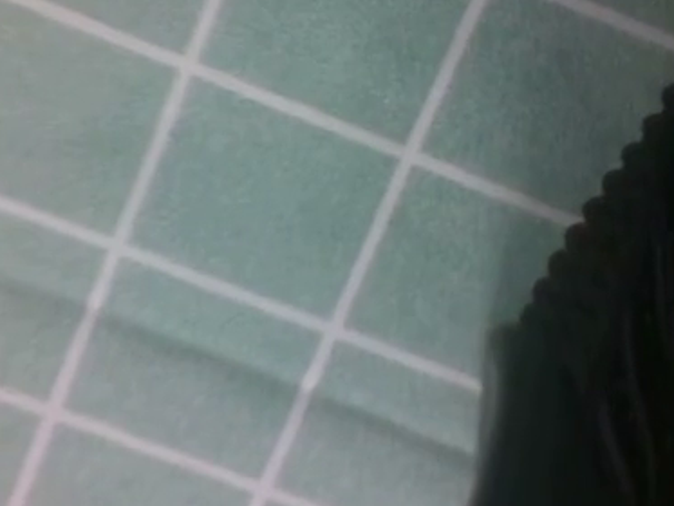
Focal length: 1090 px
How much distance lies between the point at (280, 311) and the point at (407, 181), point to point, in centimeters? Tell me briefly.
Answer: A string stretched from the point at (280, 311) to the point at (407, 181) would measure 4.0 centimetres.
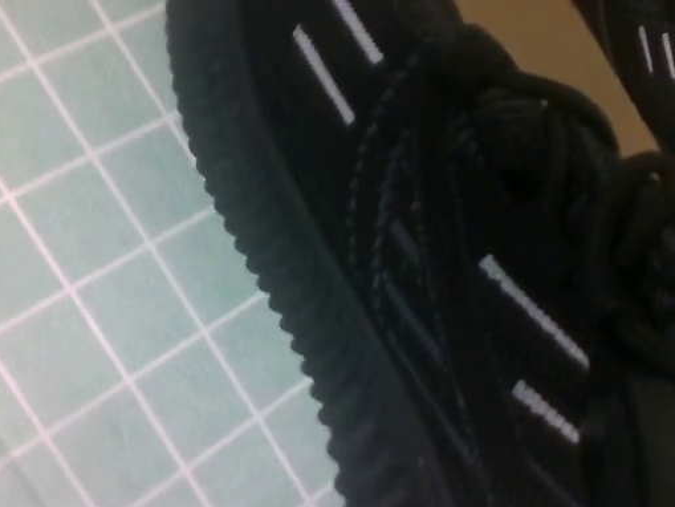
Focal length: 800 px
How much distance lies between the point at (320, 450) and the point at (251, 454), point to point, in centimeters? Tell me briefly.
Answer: A string stretched from the point at (320, 450) to the point at (251, 454) would measure 3.5 centimetres.
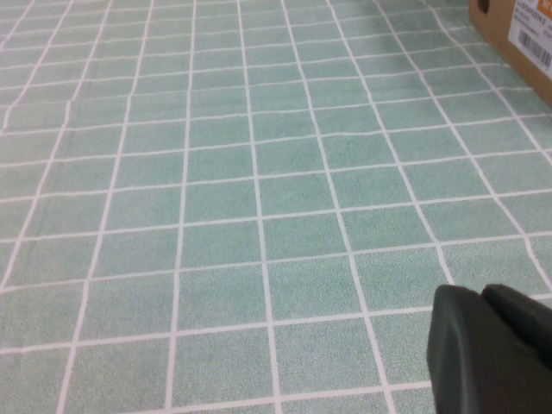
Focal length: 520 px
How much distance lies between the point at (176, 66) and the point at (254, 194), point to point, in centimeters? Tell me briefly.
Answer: A string stretched from the point at (176, 66) to the point at (254, 194) would measure 19.4 centimetres.
